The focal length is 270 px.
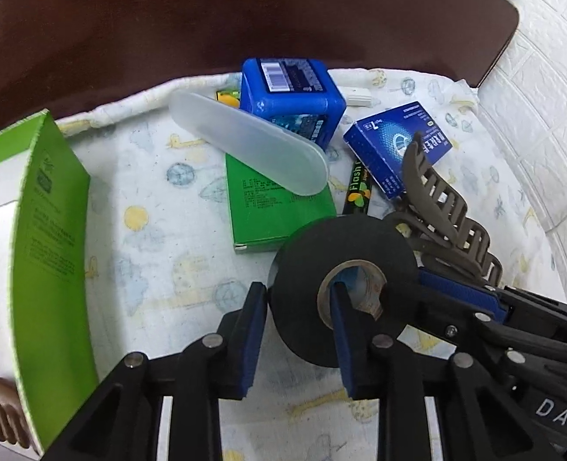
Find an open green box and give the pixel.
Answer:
[50,244]

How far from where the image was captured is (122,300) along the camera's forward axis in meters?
0.129

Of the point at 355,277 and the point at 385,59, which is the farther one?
the point at 385,59

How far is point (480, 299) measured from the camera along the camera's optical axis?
0.100m

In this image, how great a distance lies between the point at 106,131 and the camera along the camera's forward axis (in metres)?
0.167

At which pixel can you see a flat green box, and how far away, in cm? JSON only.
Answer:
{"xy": [272, 217], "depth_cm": 14.3}

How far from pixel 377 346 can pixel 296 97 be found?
5.07 inches

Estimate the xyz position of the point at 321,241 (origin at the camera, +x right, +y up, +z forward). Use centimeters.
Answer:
(1.6, -0.5, 11.2)

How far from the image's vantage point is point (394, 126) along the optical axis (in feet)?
0.566

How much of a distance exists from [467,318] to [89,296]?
0.622 feet

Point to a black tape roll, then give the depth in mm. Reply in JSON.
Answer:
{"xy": [346, 252], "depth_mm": 113}

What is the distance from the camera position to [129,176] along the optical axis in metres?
0.159

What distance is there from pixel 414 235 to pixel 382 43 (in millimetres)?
178

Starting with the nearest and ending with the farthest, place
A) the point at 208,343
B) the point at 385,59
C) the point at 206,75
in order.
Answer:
the point at 208,343
the point at 206,75
the point at 385,59

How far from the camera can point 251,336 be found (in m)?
0.082

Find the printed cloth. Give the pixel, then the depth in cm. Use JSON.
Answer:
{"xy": [163, 244], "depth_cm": 14.6}

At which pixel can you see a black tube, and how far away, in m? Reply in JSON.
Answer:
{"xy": [357, 191], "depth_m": 0.167}

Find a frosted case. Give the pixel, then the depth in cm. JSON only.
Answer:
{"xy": [250, 143], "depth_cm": 13.6}

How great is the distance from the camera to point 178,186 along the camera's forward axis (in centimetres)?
16.2

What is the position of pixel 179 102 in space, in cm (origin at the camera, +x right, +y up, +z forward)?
(-7.6, 9.1, 16.6)

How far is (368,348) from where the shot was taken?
72 millimetres

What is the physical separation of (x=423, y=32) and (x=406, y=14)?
1.36 inches

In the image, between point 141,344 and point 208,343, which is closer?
point 208,343
